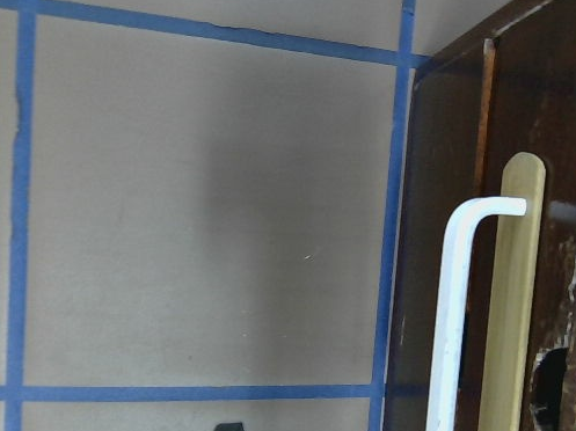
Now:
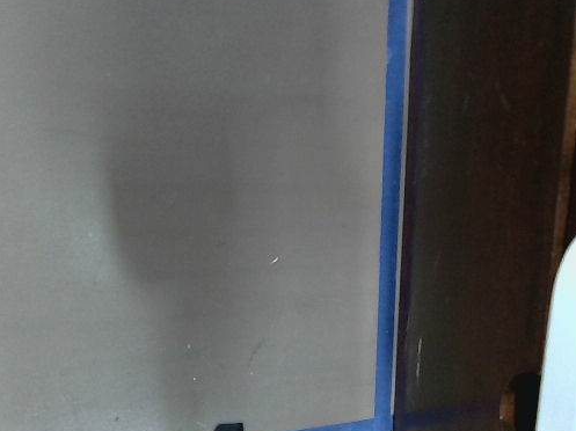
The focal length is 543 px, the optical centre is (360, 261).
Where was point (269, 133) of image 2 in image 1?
[310, 171]
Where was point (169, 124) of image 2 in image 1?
[247, 161]
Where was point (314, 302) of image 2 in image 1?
[332, 290]
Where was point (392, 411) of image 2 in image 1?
[385, 381]
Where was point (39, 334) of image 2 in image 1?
[149, 291]
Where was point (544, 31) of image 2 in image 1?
[470, 110]
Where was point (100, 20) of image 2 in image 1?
[213, 96]
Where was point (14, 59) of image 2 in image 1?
[160, 116]
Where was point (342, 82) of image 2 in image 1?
[361, 141]
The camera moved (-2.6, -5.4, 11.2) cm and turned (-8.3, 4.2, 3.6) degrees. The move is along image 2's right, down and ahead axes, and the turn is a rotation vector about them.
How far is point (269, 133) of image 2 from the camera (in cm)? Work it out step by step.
Match in image 1: (310, 171)
Lens distortion: small
Corrected for the turn = (310, 171) rotated by (8.3, -4.2, -3.6) degrees = (259, 91)
Disparity in y = 91 - 133 = -42 px
Pixels from centre = 91 - 261 = -170 px
Depth = (focal length * move down - pixels from centre * move ahead) / disparity = (543 * (-5.4) - (-170) * 11.2) / (-42) = (-2932.2 - (-1904)) / (-42) = -1028.2 / (-42) = 24.5 cm
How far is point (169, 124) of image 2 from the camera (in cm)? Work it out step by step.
Match in image 1: (247, 161)
Lens distortion: small
Corrected for the turn = (247, 161) rotated by (8.3, -4.2, -3.6) degrees = (191, 83)
Disparity in y = 83 - 124 = -41 px
Pixels from centre = 83 - 261 = -178 px
Depth = (focal length * move down - pixels from centre * move ahead) / disparity = (543 * (-5.4) - (-178) * 11.2) / (-41) = (-2932.2 - (-1993.6)) / (-41) = -938.6 / (-41) = 22.9 cm
